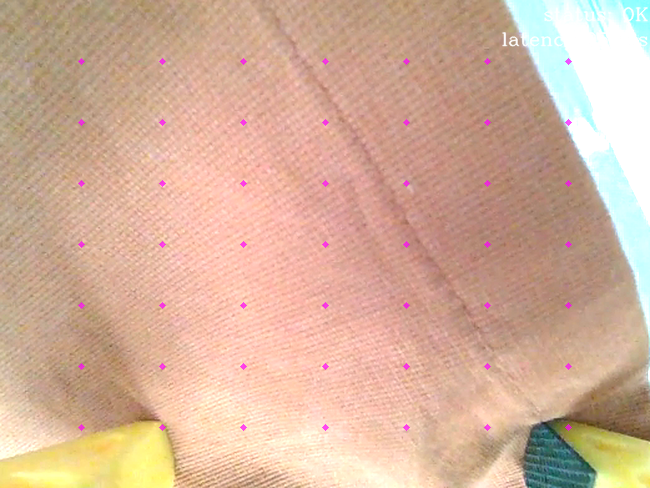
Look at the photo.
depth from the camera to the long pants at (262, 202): 7.2 cm.
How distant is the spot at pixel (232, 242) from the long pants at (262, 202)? 0.8 cm.
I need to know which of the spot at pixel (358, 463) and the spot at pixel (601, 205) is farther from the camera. The spot at pixel (358, 463).
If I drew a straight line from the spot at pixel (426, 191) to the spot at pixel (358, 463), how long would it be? 5.4 cm.
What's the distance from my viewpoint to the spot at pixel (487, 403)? 8.3 cm.
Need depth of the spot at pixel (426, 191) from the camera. 6.9 cm.
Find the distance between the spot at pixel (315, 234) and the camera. 7.4 cm.
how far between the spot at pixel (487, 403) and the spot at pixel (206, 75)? 6.9 cm.
